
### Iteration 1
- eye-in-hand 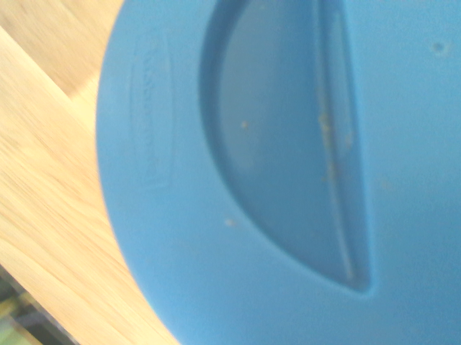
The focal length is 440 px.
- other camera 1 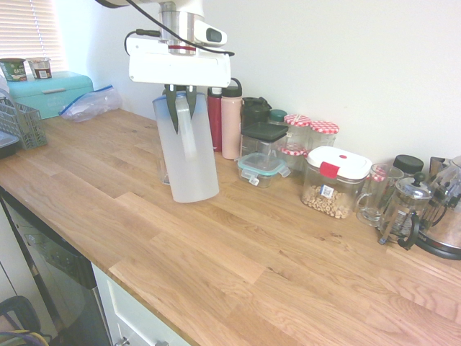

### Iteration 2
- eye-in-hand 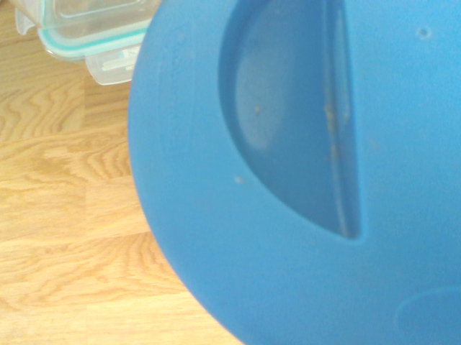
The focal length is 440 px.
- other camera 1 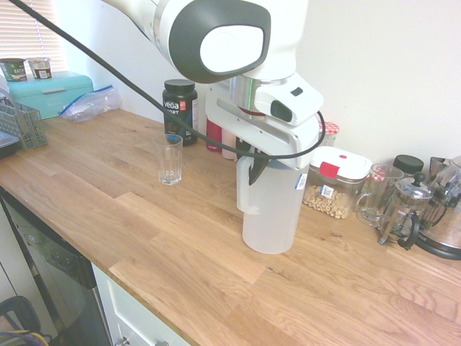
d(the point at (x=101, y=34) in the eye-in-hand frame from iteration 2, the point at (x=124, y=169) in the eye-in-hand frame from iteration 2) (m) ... 0.11
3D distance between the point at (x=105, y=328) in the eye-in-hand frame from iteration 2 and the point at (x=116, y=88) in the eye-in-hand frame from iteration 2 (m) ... 0.20
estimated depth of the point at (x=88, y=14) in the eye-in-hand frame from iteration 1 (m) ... 0.34
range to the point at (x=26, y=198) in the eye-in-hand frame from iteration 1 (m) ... 0.37
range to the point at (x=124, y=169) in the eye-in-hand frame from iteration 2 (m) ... 0.37
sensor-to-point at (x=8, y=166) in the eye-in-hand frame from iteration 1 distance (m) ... 0.37
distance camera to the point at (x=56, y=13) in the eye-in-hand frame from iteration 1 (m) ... 0.35
